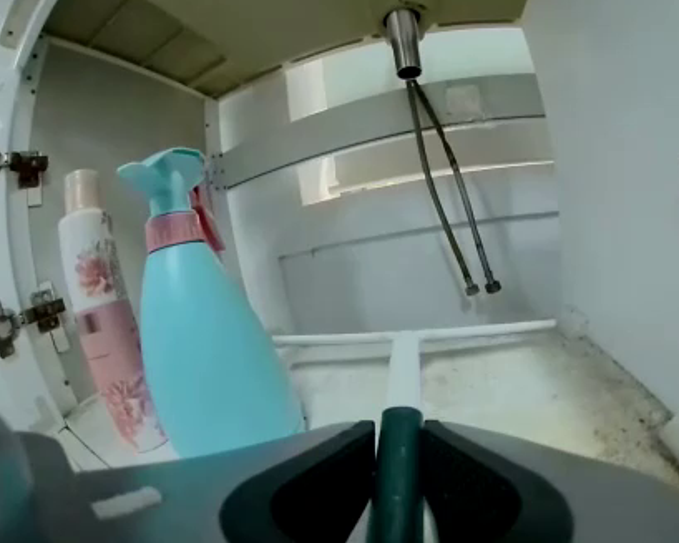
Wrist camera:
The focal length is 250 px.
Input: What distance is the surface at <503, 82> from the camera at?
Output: 320 millimetres
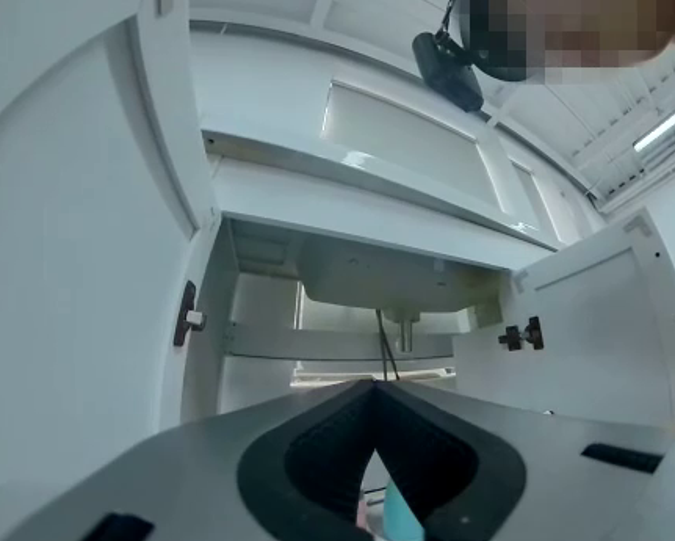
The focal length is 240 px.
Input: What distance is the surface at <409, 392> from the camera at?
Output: 92 millimetres
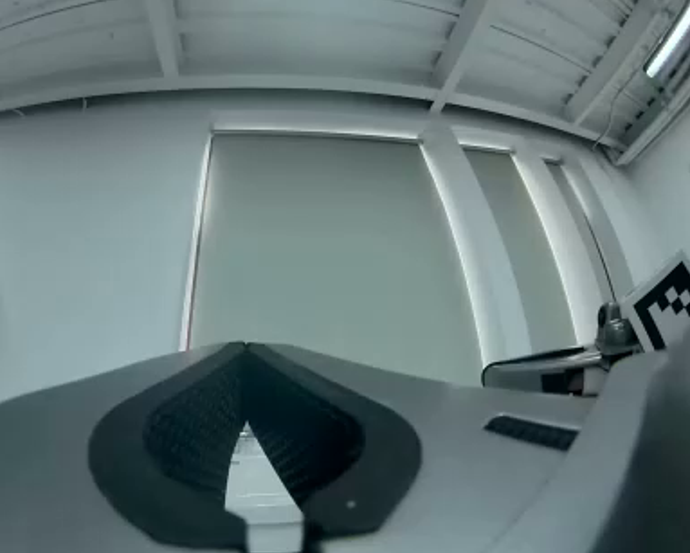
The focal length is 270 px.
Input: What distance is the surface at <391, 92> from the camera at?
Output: 1648 millimetres
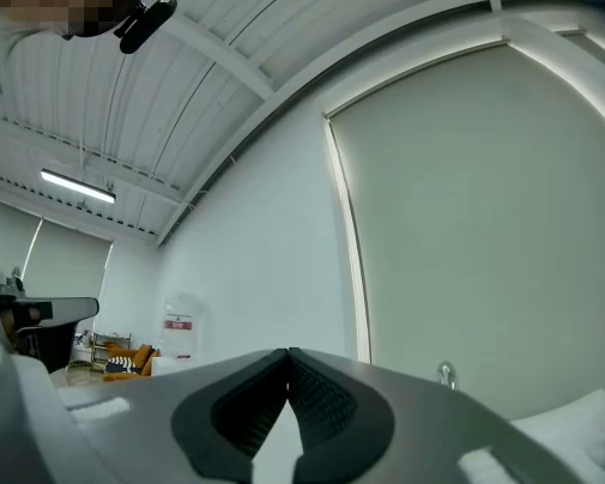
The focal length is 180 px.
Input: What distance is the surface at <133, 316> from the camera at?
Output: 2410 millimetres
